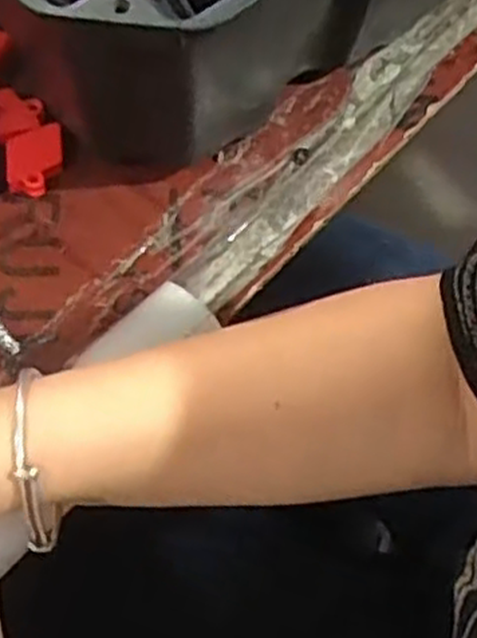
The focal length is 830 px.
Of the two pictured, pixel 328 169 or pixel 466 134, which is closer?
pixel 328 169

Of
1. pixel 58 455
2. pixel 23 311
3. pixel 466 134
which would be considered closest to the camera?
pixel 58 455

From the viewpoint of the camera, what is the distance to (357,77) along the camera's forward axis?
1.594 ft

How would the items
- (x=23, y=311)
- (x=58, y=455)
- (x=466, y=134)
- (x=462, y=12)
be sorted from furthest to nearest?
1. (x=466, y=134)
2. (x=462, y=12)
3. (x=23, y=311)
4. (x=58, y=455)

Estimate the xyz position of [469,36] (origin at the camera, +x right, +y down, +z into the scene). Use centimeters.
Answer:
(13.8, -16.9, 50.7)

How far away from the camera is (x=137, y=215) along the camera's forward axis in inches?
17.36

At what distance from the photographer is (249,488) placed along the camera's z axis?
0.325 m

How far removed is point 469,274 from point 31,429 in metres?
0.171

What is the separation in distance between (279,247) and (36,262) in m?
0.127

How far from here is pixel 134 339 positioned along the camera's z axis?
406 millimetres

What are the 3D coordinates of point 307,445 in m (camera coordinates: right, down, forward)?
(0.025, 0.047, 0.312)

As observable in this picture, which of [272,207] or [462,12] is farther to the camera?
[462,12]

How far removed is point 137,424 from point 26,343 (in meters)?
0.132

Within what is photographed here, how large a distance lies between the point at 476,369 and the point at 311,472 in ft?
0.239

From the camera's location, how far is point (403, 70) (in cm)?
49.1

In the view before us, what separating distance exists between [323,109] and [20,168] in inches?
6.91

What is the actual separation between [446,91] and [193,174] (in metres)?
0.158

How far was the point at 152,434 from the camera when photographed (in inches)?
11.54

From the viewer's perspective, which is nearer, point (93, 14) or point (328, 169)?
point (93, 14)

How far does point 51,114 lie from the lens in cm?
45.6

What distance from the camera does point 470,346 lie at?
0.308 m

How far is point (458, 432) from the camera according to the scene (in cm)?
32.5

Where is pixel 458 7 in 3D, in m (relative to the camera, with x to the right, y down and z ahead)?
(0.134, -0.191, 0.518)
